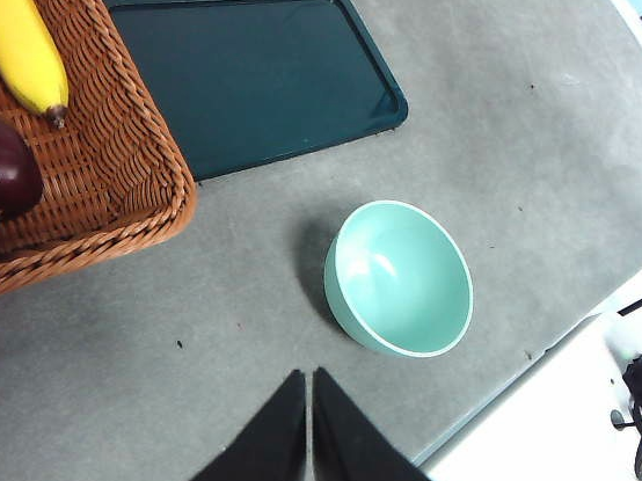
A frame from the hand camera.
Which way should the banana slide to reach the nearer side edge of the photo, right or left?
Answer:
left
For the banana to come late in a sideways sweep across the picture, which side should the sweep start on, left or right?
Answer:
right
